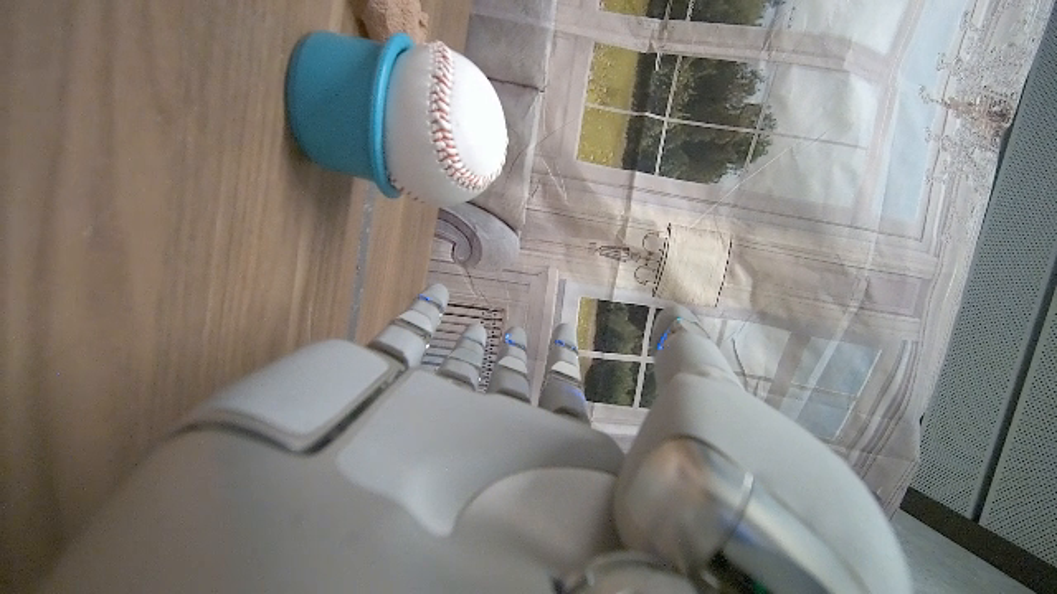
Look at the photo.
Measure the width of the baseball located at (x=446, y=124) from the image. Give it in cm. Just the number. 5.8
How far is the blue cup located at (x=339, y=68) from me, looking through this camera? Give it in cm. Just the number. 16.4
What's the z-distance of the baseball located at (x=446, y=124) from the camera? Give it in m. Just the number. 0.166
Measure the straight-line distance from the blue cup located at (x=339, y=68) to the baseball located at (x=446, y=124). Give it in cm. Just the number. 5.3
